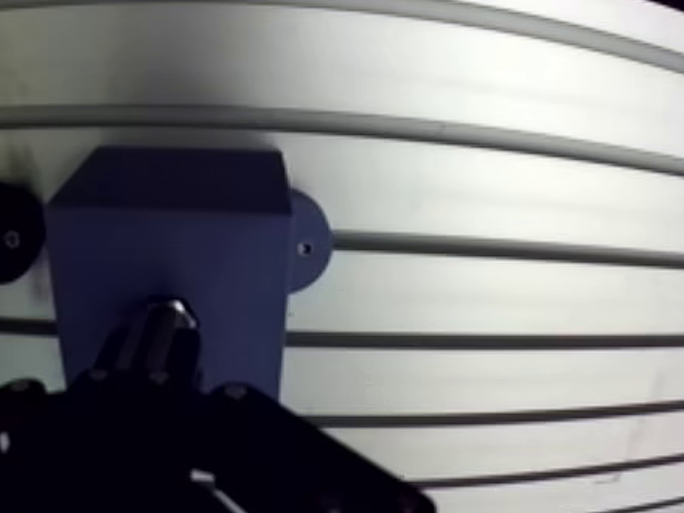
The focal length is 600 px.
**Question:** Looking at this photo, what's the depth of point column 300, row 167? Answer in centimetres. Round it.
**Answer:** Approx. 24 cm

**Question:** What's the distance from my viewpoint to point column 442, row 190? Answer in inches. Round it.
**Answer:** Approx. 10 in

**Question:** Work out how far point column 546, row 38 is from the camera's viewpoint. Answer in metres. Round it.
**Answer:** Approx. 0.23 m

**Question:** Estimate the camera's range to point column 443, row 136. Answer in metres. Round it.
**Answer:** Approx. 0.25 m

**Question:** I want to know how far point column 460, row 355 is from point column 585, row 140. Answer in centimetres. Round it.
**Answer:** Approx. 12 cm

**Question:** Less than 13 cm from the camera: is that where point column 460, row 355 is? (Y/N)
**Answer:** N

